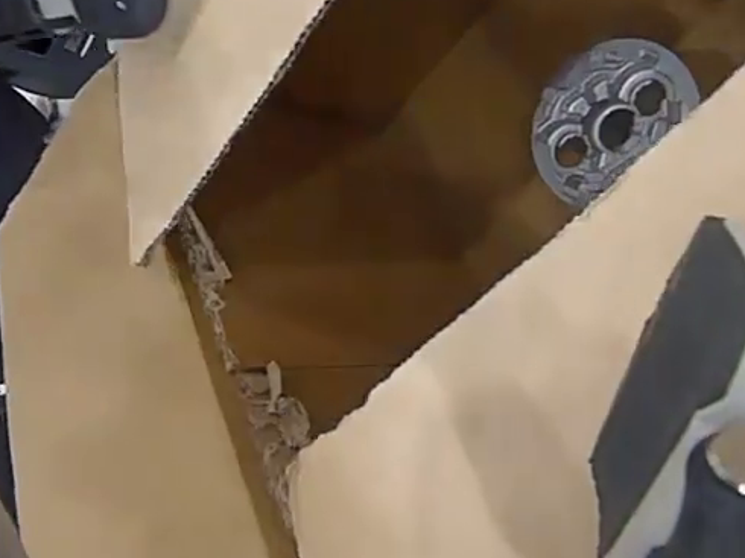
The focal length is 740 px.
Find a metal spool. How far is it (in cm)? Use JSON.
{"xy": [613, 98], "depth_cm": 25.6}
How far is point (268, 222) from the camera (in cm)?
29.2
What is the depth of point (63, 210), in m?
0.286
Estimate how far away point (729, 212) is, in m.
0.121
